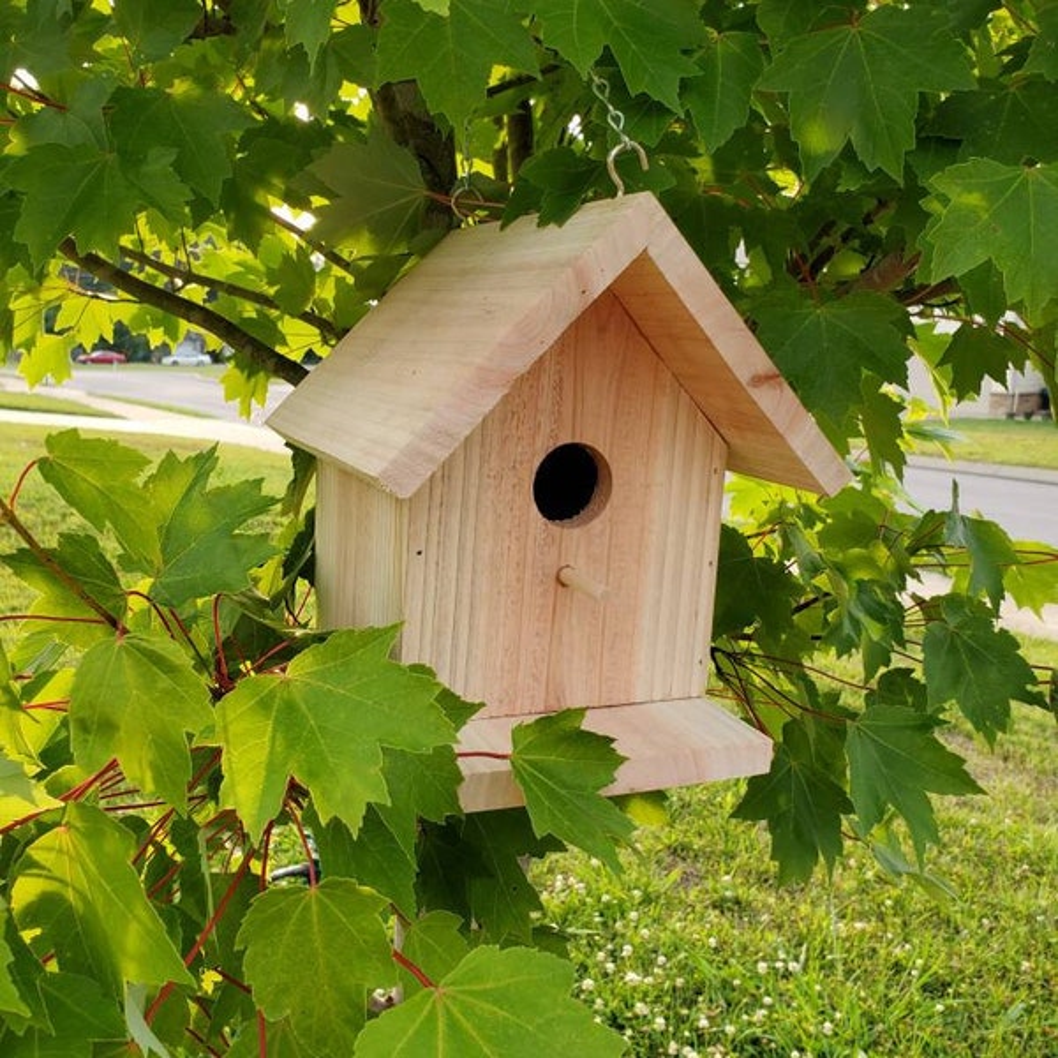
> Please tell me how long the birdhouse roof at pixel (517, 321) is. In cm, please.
23.1
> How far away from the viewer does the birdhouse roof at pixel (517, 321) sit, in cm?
83.5
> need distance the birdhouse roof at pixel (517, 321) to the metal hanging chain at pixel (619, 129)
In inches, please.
3.9
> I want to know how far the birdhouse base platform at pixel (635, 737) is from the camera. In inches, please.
36.9
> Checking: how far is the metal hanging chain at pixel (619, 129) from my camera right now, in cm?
84.0
